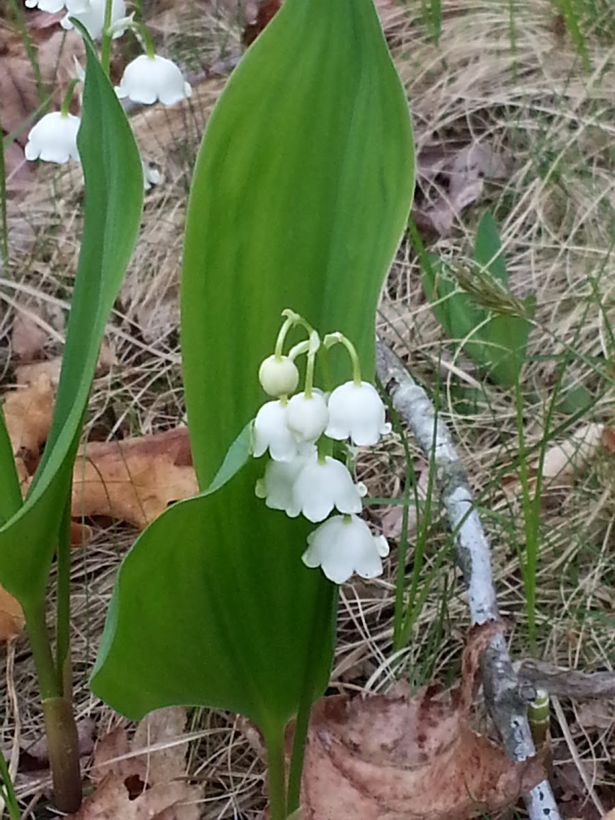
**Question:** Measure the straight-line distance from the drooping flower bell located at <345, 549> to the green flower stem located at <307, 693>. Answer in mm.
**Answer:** 22

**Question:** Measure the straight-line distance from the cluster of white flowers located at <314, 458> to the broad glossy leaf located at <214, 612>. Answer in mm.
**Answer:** 30

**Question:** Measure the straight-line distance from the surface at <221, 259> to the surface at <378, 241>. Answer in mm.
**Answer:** 19

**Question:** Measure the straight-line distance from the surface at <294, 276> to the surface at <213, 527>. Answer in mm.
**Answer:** 34

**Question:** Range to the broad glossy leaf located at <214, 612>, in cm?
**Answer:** 17.8

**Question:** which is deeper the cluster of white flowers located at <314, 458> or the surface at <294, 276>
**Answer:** surface at <294, 276>

